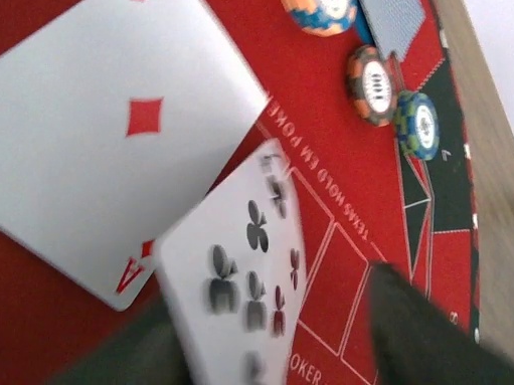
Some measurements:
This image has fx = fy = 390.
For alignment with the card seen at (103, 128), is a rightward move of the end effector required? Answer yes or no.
No.
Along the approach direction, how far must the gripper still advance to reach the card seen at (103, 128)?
About 0.8 in.
